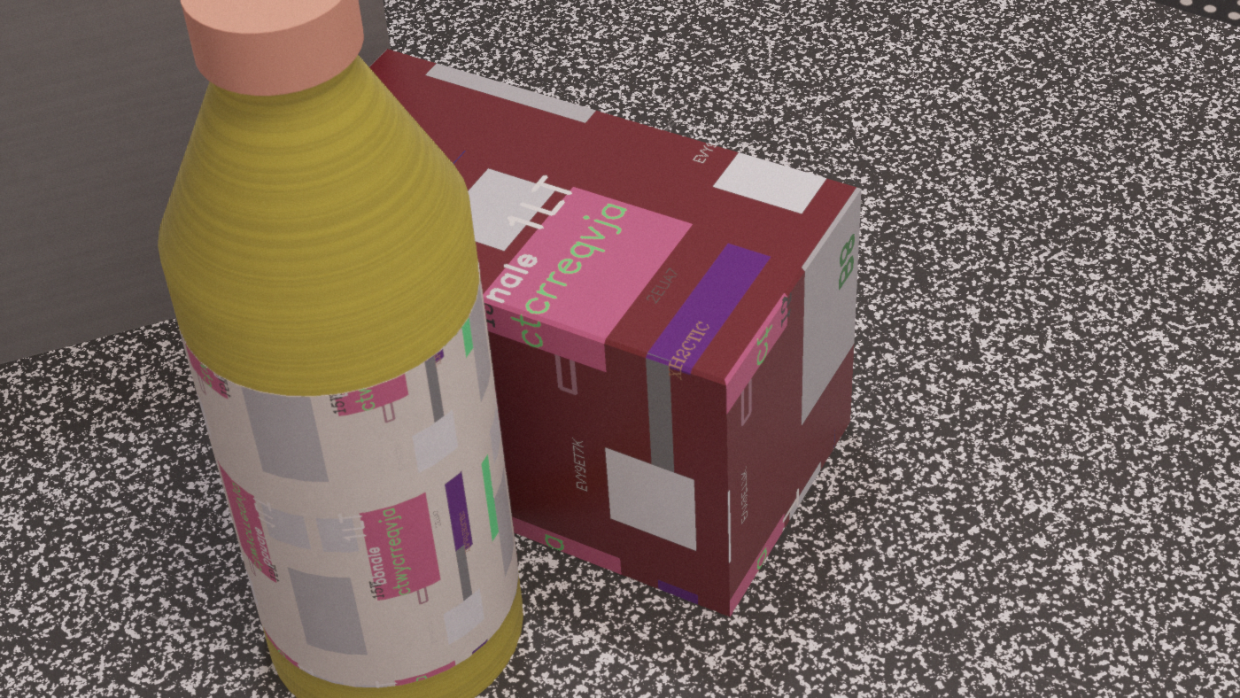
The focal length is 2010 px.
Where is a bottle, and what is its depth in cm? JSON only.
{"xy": [341, 360], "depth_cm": 37.0}
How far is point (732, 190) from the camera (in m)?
0.46
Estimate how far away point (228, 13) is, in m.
0.34
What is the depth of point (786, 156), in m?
0.59
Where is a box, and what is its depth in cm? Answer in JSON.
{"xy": [648, 328], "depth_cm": 42.5}
